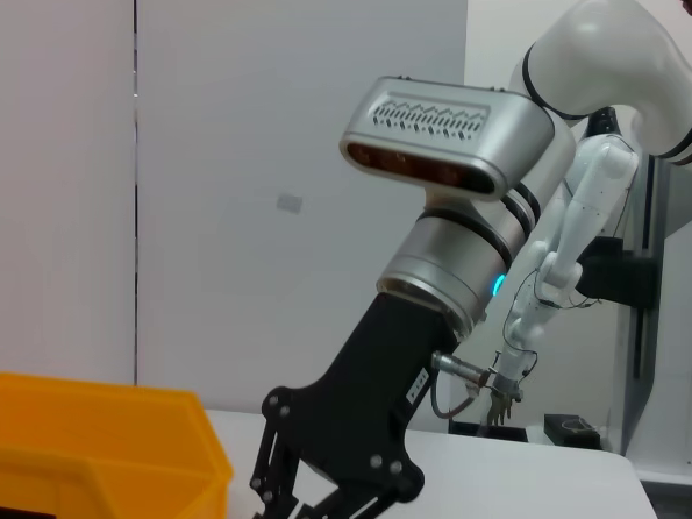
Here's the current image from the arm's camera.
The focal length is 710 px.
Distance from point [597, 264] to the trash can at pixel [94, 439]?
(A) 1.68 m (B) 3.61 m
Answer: (A)
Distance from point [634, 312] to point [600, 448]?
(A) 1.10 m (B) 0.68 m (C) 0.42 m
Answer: (C)
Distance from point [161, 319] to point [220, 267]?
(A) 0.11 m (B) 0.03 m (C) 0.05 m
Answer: (A)
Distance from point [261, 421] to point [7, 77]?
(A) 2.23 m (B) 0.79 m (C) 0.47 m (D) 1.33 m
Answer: (C)
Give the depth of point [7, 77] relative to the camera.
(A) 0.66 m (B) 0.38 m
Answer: (A)
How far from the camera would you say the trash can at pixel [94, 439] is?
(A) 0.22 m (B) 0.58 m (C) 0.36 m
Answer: (B)
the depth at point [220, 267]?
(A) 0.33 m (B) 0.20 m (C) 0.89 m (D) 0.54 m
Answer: (C)
